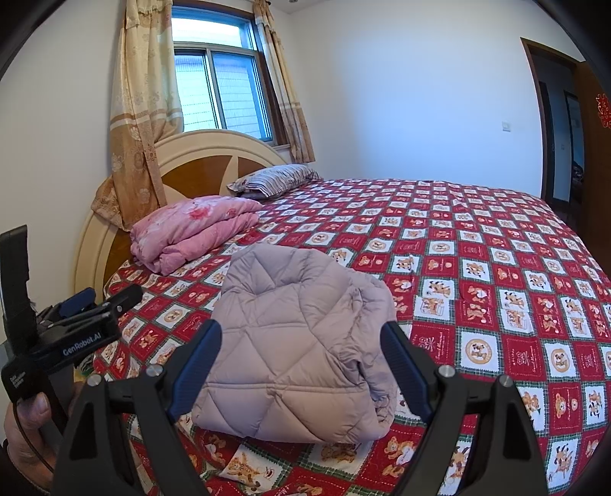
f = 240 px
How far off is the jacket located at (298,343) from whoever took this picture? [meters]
About 0.255 metres.

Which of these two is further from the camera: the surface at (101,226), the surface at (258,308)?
The farther one is the surface at (101,226).

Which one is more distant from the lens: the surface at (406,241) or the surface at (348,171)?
Farther: the surface at (348,171)

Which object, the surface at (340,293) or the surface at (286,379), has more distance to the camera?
I'd go with the surface at (340,293).

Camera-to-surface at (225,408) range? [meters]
It's roughly 0.224 metres from the lens.

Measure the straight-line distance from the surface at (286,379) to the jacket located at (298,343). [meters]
That's roughly 0.046 metres.

